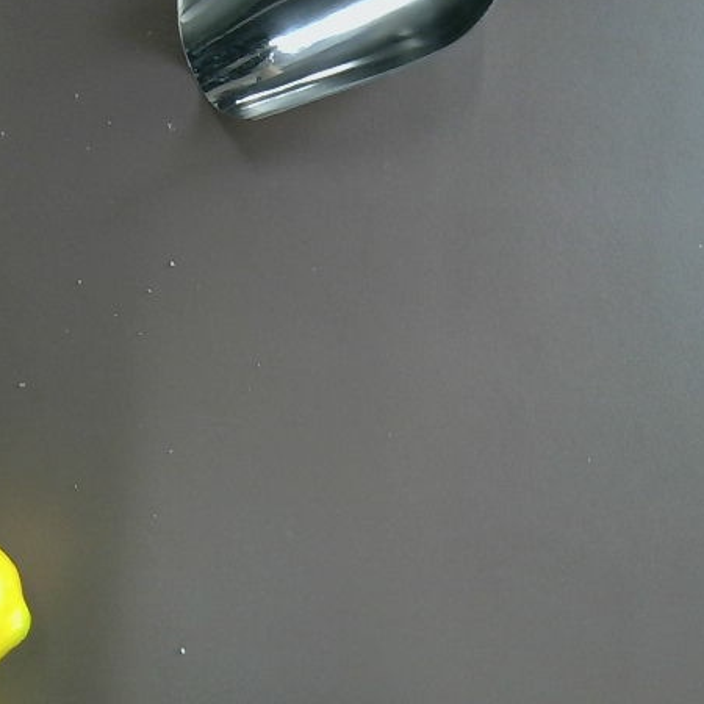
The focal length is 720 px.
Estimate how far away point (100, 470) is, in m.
0.337
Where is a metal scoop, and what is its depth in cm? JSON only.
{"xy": [282, 30], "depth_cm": 31.2}
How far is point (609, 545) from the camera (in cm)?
35.1
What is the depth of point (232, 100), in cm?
32.7
